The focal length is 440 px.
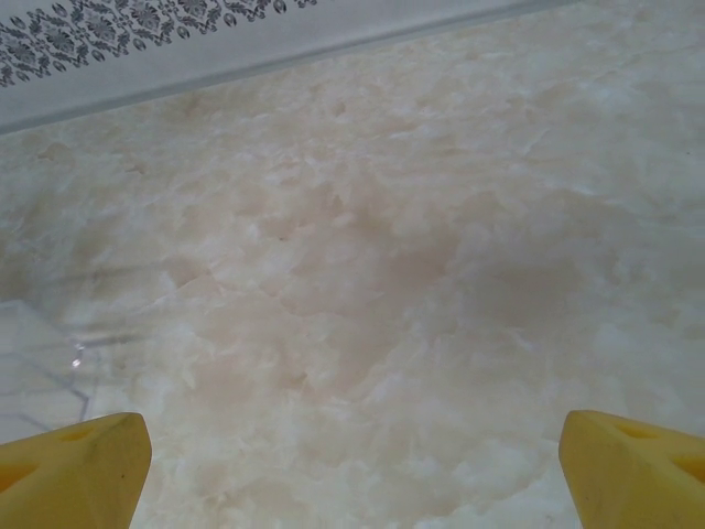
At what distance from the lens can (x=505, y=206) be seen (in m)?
0.31

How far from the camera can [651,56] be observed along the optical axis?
0.34m

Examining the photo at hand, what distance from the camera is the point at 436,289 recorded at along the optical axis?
0.29 m

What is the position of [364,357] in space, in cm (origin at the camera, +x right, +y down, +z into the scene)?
(0.7, 5.8, 28.6)

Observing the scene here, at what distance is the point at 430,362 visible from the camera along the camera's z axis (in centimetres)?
27.3

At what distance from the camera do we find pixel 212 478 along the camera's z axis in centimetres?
27.5

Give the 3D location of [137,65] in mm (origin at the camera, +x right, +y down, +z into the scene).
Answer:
(-262, -247, 521)

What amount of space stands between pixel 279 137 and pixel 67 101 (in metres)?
0.36

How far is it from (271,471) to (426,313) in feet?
0.46

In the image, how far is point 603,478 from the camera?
7.9 cm

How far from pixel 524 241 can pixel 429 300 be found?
0.252 feet

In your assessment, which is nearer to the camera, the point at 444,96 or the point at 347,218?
the point at 347,218

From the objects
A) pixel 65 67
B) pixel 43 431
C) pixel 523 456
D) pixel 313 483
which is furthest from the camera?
pixel 65 67

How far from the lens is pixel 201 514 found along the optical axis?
0.27 meters

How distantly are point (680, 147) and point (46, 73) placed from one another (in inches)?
26.67

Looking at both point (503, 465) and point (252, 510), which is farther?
point (252, 510)

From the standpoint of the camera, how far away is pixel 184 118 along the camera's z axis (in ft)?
1.56

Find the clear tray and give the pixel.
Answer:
(34,370)
